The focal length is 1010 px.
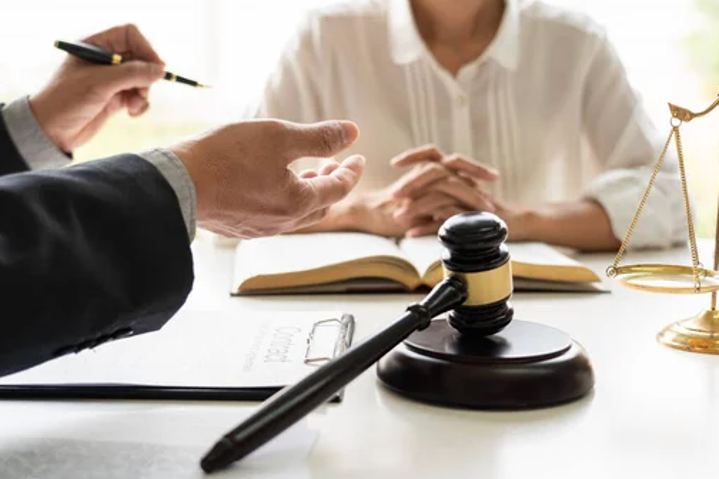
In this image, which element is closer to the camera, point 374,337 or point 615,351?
point 374,337

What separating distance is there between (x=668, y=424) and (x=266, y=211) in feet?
1.25

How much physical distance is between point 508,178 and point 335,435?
4.42 ft

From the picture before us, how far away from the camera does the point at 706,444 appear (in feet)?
2.31

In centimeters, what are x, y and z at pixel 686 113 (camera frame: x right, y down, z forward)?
(30, -12, 92)

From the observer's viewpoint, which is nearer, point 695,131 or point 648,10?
point 648,10

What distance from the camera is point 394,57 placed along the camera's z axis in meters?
1.97

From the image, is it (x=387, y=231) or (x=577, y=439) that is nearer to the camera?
(x=577, y=439)

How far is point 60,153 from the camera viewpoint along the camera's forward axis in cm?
127

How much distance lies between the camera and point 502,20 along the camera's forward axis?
1982 mm

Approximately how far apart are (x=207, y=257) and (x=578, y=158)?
0.86 m

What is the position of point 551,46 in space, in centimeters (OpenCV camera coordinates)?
(38, -38, 200)

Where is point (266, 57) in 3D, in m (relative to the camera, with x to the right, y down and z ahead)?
(-0.27, -0.53, 2.95)

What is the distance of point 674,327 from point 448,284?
0.30 m

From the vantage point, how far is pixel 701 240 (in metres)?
1.67

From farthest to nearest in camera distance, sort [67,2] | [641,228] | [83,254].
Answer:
[67,2], [641,228], [83,254]

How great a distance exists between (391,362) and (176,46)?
2.32 m

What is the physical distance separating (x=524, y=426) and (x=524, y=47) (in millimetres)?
1382

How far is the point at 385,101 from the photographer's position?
1985 mm

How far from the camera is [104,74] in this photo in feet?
4.33

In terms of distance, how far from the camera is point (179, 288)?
0.75 m

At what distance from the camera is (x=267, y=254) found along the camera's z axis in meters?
1.39

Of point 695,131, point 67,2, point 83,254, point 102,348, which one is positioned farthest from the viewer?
point 695,131
